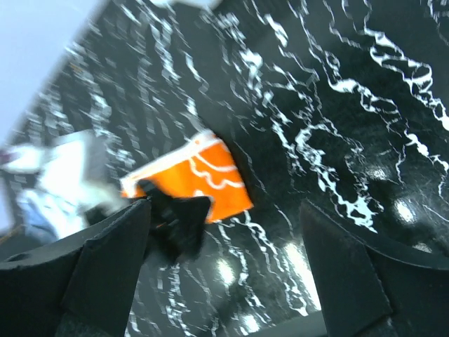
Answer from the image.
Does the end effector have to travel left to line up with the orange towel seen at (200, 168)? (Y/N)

Y

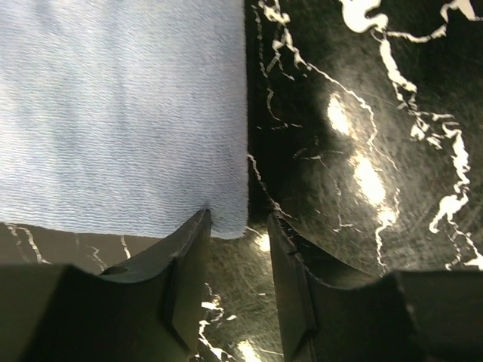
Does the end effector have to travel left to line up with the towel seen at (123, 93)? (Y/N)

Y

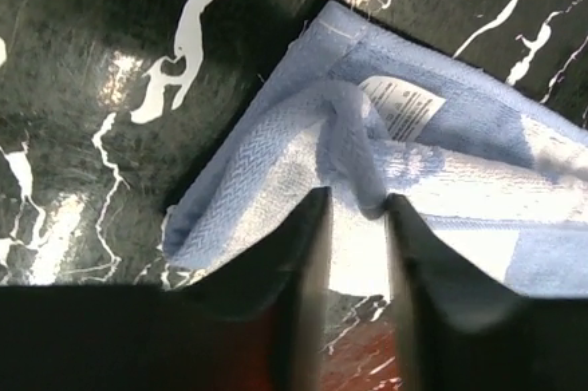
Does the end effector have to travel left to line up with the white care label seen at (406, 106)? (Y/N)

N

